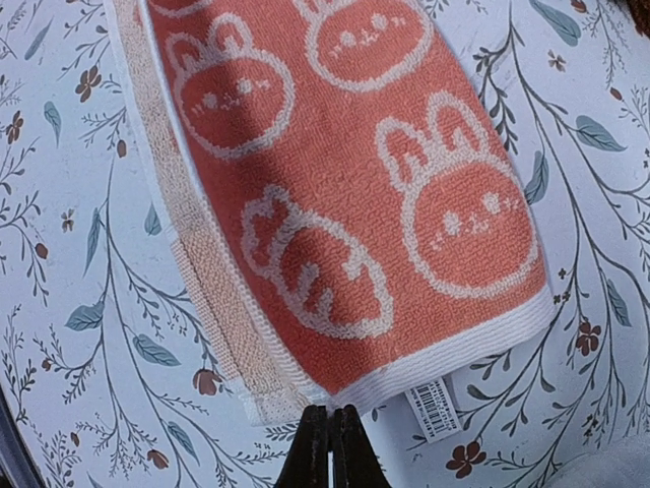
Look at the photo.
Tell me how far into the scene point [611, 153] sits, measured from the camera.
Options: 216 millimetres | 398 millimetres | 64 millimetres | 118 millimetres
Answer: 118 millimetres
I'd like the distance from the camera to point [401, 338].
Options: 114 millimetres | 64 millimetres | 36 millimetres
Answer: 114 millimetres
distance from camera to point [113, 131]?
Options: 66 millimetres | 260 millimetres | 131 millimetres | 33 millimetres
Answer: 131 millimetres
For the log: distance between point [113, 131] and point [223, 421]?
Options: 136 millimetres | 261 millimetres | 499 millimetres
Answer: 136 millimetres
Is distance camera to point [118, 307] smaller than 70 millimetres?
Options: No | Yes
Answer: No
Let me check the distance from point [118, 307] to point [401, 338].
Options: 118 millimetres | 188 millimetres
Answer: 118 millimetres
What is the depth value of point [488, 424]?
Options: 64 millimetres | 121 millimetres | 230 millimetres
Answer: 121 millimetres
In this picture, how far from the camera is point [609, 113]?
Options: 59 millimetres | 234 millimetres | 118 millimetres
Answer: 118 millimetres
